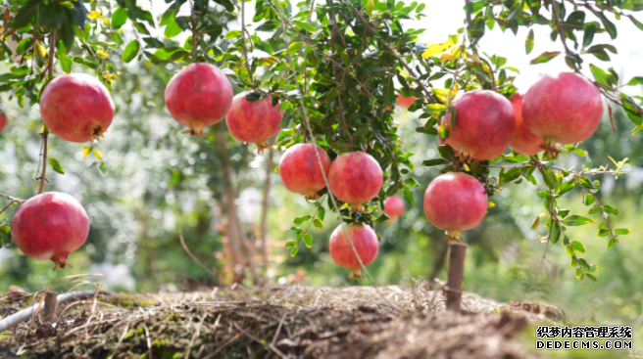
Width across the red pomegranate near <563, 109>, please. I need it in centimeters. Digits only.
9.5
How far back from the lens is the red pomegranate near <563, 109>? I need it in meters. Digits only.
0.655
